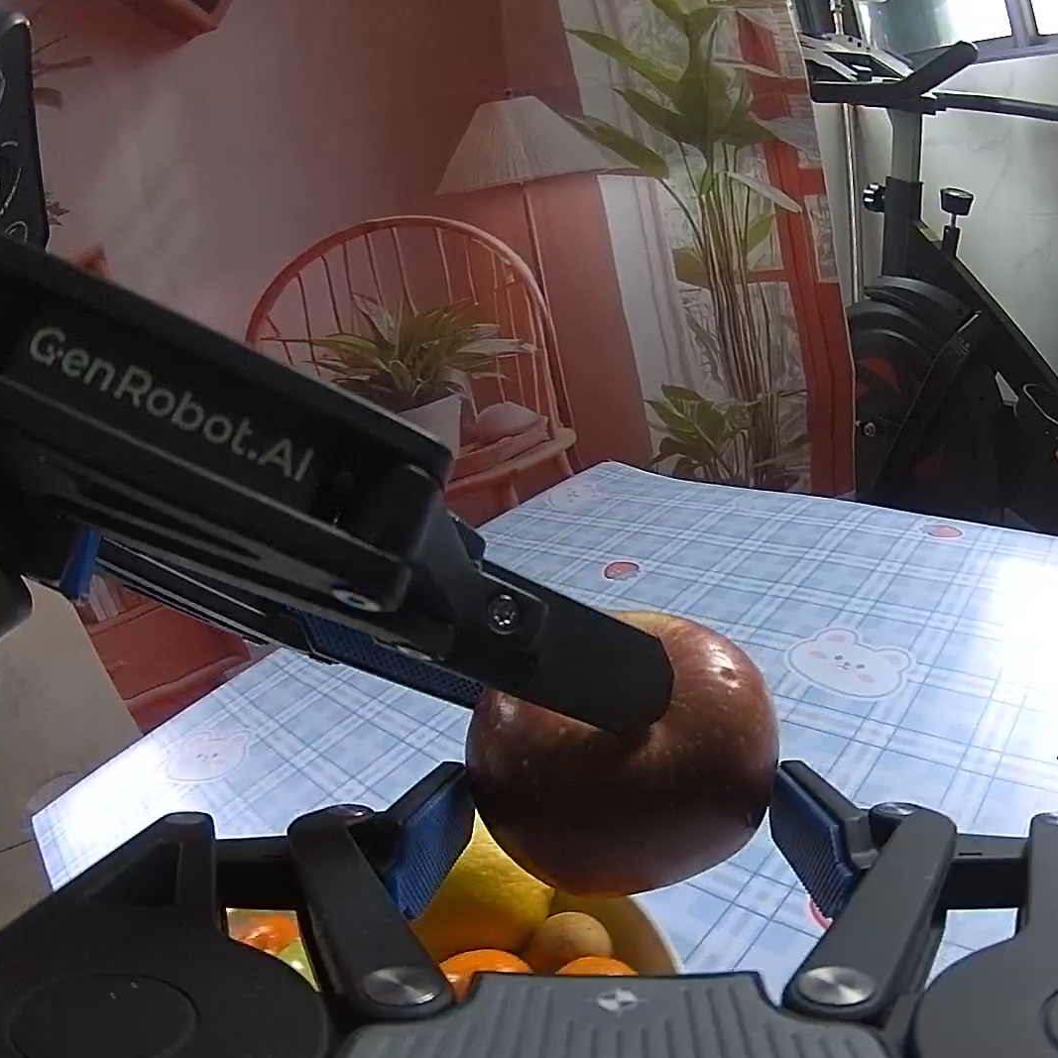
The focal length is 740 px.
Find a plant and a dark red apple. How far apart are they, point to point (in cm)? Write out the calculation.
Plant: pixel (411, 355), depth ≈ 88.6 cm
Dark red apple: pixel (598, 811), depth ≈ 11.7 cm
Difference in the image plane ≈ 42.2 cm
Depth difference = 88.6 - 11.7 = 76.9 cm
Total distance = sqrt(difference in the image plane^2 + depth difference^2) = sqrt(42.2^2 + 76.9^2) = 87.7 cm
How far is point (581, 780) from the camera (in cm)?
11.7
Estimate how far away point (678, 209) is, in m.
0.955
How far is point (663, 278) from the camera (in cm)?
98.6
